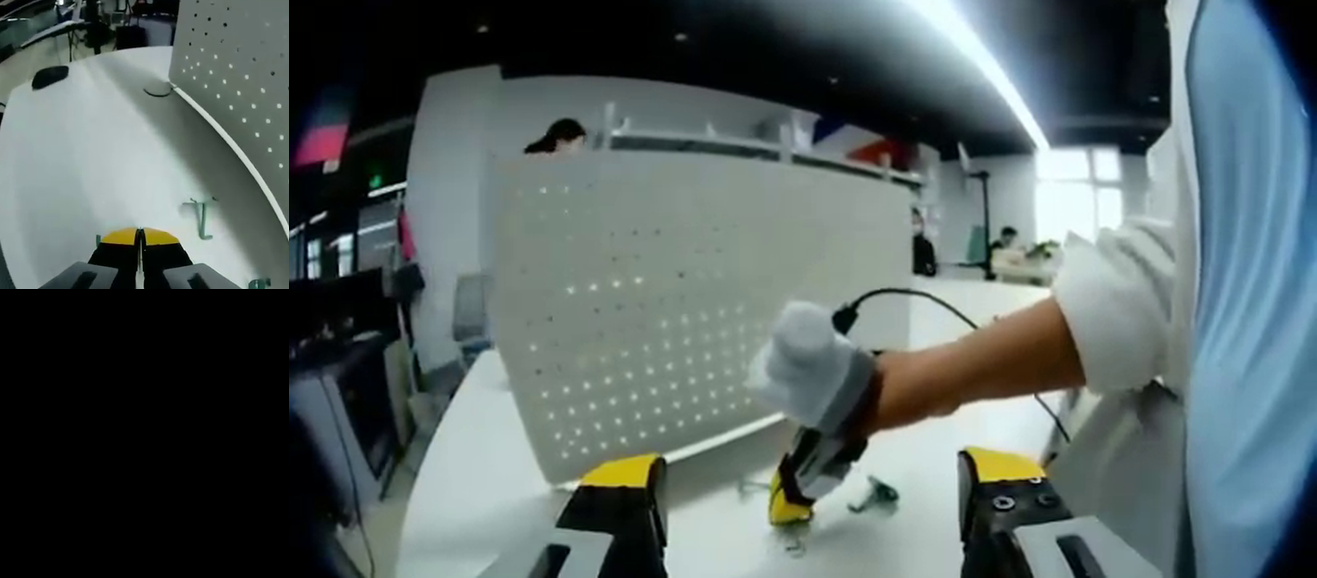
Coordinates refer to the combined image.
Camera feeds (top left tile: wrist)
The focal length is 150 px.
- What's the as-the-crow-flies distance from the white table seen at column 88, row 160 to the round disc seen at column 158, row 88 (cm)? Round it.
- About 18 centimeters.
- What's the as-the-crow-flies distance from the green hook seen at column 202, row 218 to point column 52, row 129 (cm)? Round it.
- About 24 centimeters.
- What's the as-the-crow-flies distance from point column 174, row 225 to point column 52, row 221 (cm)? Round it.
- About 13 centimeters.
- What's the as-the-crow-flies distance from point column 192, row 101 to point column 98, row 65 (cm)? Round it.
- About 26 centimeters.
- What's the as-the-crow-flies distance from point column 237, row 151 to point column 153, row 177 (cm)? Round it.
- About 13 centimeters.
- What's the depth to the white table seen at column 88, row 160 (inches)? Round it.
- About 7 inches.
